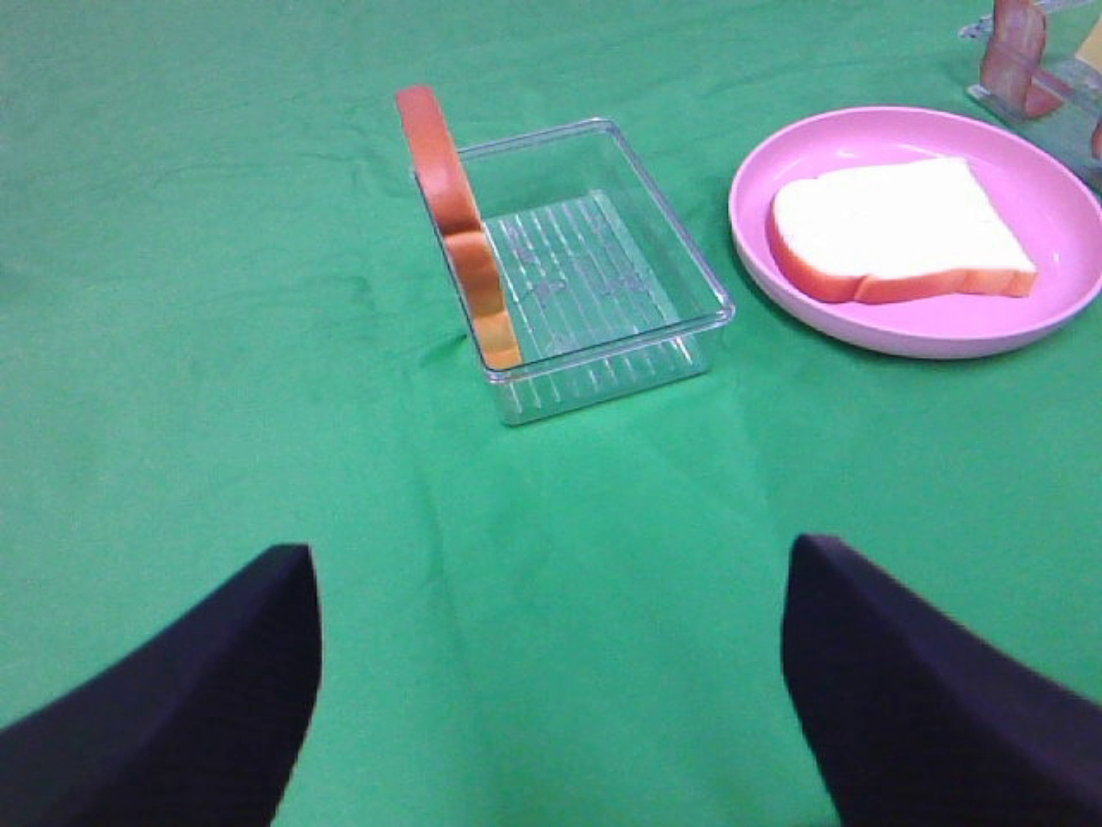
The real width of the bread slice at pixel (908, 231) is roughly 13.2 cm.
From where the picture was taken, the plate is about 51.8 cm away.
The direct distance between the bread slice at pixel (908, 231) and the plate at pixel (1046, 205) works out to 9.5 cm.
